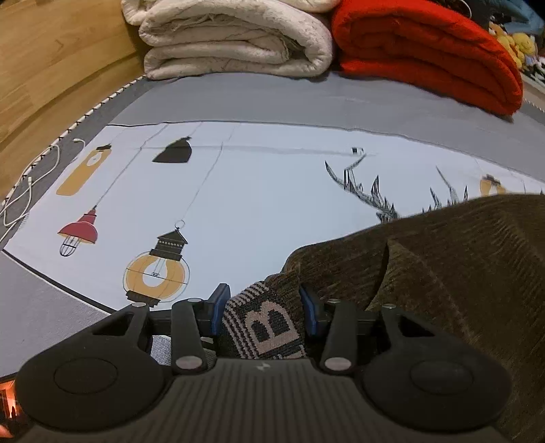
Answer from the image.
farther from camera: pixel 176,154 or pixel 246,246?
A: pixel 246,246
B: pixel 176,154
=> B: pixel 176,154
Give me the depth of pixel 377,181.
A: 25.8 centimetres
B: 55.7 centimetres
=> A: 25.8 centimetres
Please compute the straight-line distance between pixel 389,105 and pixel 346,128.
A: 9.9 centimetres
B: 15.4 centimetres
=> B: 15.4 centimetres
Find the distance between pixel 441,98 and the camera.
A: 78.8 centimetres
B: 44.5 centimetres
=> B: 44.5 centimetres
the camera and pixel 389,105 more than 20 centimetres apart?
A: Yes
B: No
=> A: Yes
Say the depth of pixel 72,76.
A: 23.8 centimetres
B: 40.2 centimetres
=> B: 40.2 centimetres
How far is pixel 346,128 from where the picture was taken?
A: 33.7 centimetres
B: 16.4 centimetres
=> A: 33.7 centimetres
Distance between pixel 441,98 and pixel 72,76 please
A: 139.4 centimetres
B: 90.3 centimetres
=> B: 90.3 centimetres
